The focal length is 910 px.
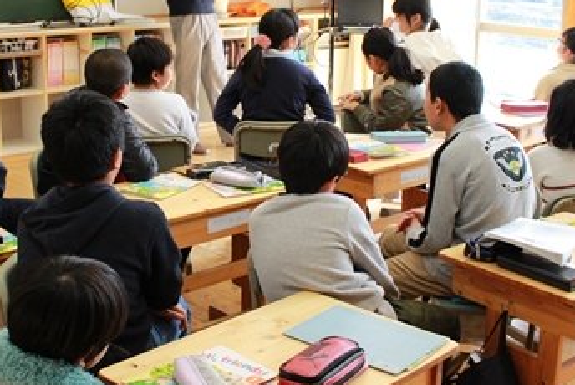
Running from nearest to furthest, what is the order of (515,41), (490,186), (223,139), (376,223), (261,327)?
(261,327) < (490,186) < (376,223) < (223,139) < (515,41)

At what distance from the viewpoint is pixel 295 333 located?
7.21ft

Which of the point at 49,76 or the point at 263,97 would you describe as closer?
the point at 263,97

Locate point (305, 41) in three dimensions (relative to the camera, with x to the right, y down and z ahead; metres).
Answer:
(0.15, -1.32, 7.94)

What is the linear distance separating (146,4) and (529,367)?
17.9ft

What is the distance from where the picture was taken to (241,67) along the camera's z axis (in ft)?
14.7

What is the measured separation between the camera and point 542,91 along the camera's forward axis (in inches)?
204

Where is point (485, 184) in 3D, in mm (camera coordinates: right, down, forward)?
(636, -26, 2977)

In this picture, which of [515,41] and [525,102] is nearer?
[525,102]

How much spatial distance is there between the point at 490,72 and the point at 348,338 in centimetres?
657

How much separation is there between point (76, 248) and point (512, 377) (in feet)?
4.46

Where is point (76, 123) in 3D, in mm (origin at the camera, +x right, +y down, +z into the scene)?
(-530, -173, 2257)

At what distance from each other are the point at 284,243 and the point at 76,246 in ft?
1.89

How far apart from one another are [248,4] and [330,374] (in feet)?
20.9

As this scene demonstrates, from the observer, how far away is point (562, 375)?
2780mm

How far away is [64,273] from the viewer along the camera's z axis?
1649mm

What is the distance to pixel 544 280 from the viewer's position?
2586mm

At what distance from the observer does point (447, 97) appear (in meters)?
3.08

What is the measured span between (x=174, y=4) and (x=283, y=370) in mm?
5182

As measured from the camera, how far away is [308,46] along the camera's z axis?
315 inches

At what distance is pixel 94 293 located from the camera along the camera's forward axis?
5.39 ft

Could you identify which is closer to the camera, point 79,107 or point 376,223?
point 79,107

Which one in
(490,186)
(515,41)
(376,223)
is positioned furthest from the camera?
(515,41)
